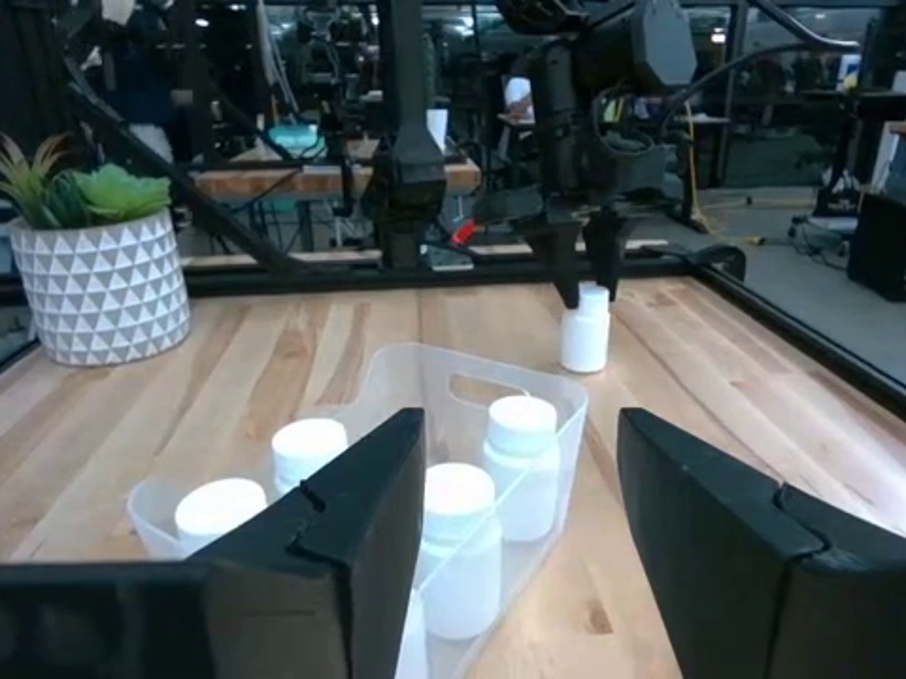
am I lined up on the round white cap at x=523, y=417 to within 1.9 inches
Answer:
Nope
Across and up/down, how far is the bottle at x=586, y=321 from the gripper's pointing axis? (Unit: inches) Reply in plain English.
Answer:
The alignment correction needed for the bottle at x=586, y=321 in the end effector's frame is 3.1 inches right and 4.3 inches down.
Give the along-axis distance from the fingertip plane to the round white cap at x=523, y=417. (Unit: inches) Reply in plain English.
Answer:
Roughly 7.4 inches ahead of the tips.
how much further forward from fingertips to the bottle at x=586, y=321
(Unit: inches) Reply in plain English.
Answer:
Roughly 15.4 inches ahead of the tips.
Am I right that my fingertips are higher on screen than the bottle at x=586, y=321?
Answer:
Nope.
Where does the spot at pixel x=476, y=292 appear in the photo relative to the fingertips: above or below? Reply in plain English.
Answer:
The spot at pixel x=476, y=292 appears above the fingertips in the photo.
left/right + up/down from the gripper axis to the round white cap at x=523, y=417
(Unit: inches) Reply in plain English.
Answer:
It's 0.5 inches right and 3.6 inches down in the gripper's frame.
